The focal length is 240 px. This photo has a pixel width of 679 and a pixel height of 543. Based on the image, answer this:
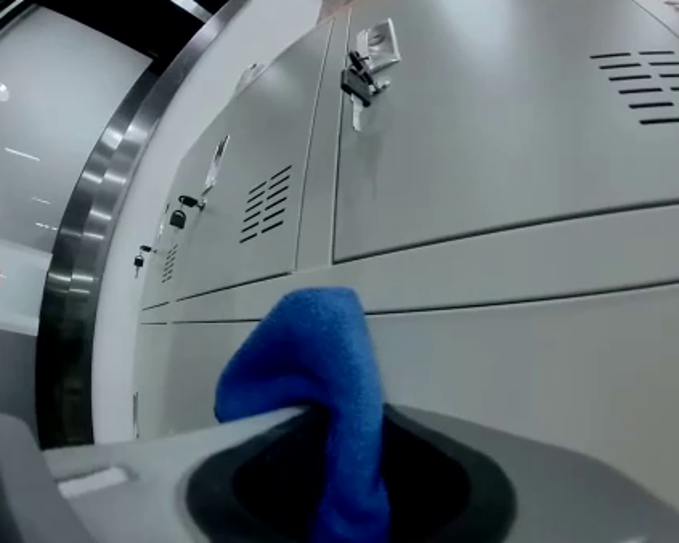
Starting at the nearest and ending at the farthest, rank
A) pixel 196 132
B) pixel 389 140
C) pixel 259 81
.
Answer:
pixel 389 140 → pixel 259 81 → pixel 196 132

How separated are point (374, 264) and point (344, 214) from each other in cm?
4.3

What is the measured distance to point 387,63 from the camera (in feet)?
0.561

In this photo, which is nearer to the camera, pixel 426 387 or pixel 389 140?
pixel 426 387

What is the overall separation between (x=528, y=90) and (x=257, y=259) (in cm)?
22.0

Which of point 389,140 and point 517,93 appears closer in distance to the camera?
point 517,93

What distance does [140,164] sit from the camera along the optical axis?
0.568 metres

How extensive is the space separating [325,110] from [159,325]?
0.401 meters

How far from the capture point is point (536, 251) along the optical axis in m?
0.081

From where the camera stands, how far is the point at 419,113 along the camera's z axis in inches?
5.36

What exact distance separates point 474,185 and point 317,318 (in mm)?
96

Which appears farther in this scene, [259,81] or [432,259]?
[259,81]

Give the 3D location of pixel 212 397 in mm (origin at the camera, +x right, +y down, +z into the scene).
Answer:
(-120, 116, 197)

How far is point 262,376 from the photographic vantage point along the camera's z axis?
0.346 ft

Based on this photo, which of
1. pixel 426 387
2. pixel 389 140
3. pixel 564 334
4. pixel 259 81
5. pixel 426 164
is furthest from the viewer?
pixel 259 81

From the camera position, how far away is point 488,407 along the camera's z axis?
0.077m

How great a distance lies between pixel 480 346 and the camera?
0.086 meters

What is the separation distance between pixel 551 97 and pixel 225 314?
0.928ft

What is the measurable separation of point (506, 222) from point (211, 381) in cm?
25.8

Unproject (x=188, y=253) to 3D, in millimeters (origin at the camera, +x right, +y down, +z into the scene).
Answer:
(-219, -28, 324)

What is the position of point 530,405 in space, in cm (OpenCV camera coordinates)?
(7.1, 5.0, 6.8)

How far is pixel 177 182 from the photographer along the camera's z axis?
0.553m

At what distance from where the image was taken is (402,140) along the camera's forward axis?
13.9 centimetres
